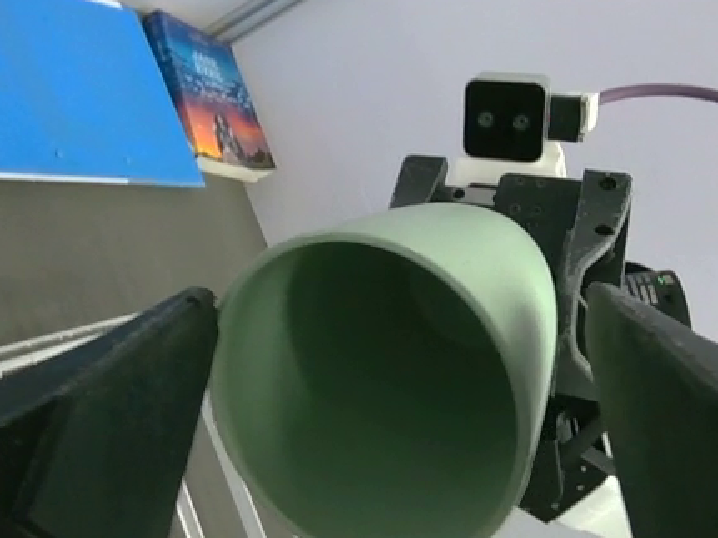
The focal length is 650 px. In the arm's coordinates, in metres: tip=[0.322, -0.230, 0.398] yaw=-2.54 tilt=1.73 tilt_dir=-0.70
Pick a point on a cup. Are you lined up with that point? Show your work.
Cup: pixel (385, 383)
Spot straight below the gripper: (397, 299)
Error right in the picture ≈ 0.047 m
Error up in the picture ≈ 0.028 m (as if seen from straight overhead; perspective puts the point's pixel below the landing spot)
Picture right, in the arm's axes = (cos(yaw), sin(yaw)) = (cos(-2.54), sin(-2.54)) = (-0.824, -0.566)
Picture up, in the arm's axes = (-sin(yaw), cos(yaw)) = (0.566, -0.824)
Move = error right · picture right + error up · picture up = 0.047 · (-0.824, -0.566) + 0.028 · (0.566, -0.824) = (-0.023, -0.050) m
New position = tip + move = (0.322, -0.230) + (-0.023, -0.050) = (0.299, -0.280) m
Distance to move = √((-0.023)² + (-0.050)²) = 0.055 m
Lined up (within 0.02 m)? 0.055 ≥ 0.02, so no
